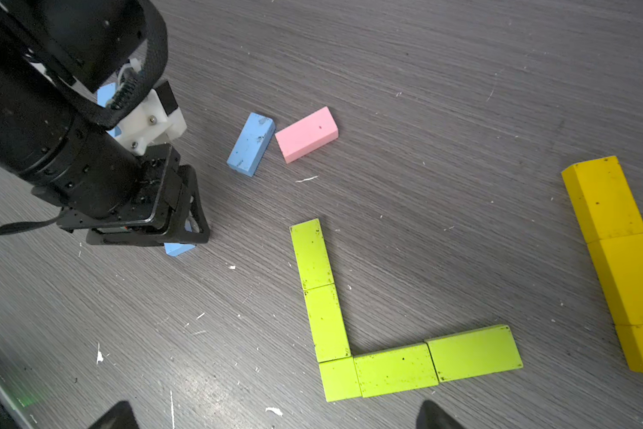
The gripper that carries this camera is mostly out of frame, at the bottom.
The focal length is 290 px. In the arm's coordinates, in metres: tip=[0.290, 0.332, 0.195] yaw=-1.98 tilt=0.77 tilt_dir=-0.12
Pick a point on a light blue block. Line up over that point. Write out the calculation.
Light blue block: at (256, 135)
Going straight down, the gripper lands at: (334, 365)
Gap right in the picture ≈ -0.075 m
Gap up in the picture ≈ 0.217 m
Picture right, in the arm's axes = (cos(yaw), sin(yaw)) = (cos(-1.98), sin(-1.98)) = (-0.398, -0.917)
Picture up, in the arm's axes = (-sin(yaw), cos(yaw)) = (0.917, -0.398)
Move = gap right × picture right + gap up × picture up = -0.075 × (-0.398, -0.917) + 0.217 × (0.917, -0.398) = (0.229, -0.018) m
New position = tip + move = (0.290, 0.332) + (0.229, -0.018) = (0.519, 0.314) m
Length of the move = √(0.229² + (-0.018)²) = 0.230 m
Lined up before the move (within 0.02 m)? 0.230 ≥ 0.02, so no
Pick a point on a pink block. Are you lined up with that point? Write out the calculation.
Pink block: at (313, 132)
Going straight down, the gripper lands at: (334, 365)
Gap right in the picture ≈ -0.013 m
Gap up in the picture ≈ 0.210 m
Picture right, in the arm's axes = (cos(yaw), sin(yaw)) = (cos(-1.98), sin(-1.98)) = (-0.398, -0.917)
Picture up, in the arm's axes = (-sin(yaw), cos(yaw)) = (0.917, -0.398)
Move = gap right × picture right + gap up × picture up = -0.013 × (-0.398, -0.917) + 0.210 × (0.917, -0.398) = (0.198, -0.072) m
New position = tip + move = (0.290, 0.332) + (0.198, -0.072) = (0.488, 0.260) m
Length of the move = √(0.198² + (-0.072)²) = 0.211 m
Lined up (within 0.02 m)? 0.211 ≥ 0.02, so no
